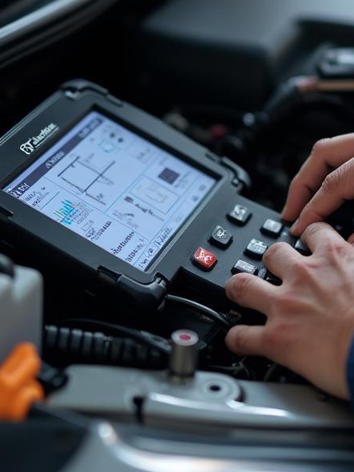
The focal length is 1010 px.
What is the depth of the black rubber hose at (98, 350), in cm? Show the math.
Edge pixels: (42, 344), (169, 354)
Real span ≈ 10.5 cm
Span in the image = √((169 − 42)² + (354 − 344)²) = 127 px
Distance from the camera = focal length × real span ÷ span in the image = 1010 × 10.5 ÷ 127 = 83.5 cm
